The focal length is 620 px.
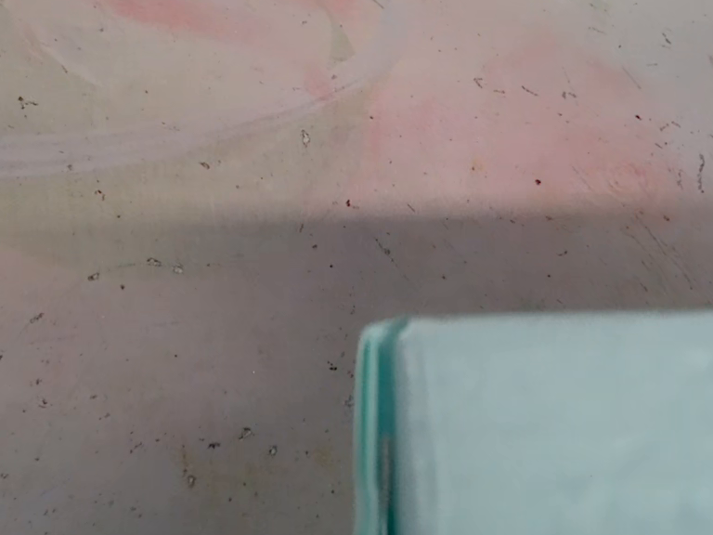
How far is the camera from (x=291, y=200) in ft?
0.889

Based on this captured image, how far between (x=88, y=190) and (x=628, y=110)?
0.963 ft

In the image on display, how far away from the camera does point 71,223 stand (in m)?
0.240

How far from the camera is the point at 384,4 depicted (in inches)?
13.85

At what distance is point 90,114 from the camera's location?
10.48 inches

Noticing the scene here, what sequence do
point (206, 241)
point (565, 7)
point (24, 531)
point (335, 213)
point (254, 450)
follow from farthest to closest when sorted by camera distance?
point (565, 7) → point (335, 213) → point (206, 241) → point (254, 450) → point (24, 531)

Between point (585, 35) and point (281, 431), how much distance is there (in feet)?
0.999

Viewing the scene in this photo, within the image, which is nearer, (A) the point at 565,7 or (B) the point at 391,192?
(B) the point at 391,192

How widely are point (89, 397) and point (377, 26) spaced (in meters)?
0.229

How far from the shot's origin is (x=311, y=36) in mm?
323

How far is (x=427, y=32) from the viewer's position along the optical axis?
350 millimetres

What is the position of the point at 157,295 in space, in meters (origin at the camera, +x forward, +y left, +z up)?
(0.234, 0.073, -0.011)

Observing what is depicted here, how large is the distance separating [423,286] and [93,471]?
0.459ft

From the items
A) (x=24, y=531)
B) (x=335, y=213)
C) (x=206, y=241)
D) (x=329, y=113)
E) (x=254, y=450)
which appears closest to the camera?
(x=24, y=531)

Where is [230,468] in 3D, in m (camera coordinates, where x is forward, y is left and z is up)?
(0.211, 0.042, -0.064)

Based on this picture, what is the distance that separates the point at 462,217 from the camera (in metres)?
0.290

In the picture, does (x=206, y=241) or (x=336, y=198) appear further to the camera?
(x=336, y=198)

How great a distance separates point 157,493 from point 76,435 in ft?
0.104

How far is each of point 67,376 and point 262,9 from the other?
197mm

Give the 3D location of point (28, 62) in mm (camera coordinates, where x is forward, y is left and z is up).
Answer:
(271, 136, 79)

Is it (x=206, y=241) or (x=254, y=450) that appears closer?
(x=254, y=450)

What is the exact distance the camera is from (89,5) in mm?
296

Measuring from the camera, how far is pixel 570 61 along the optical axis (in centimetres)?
37.1
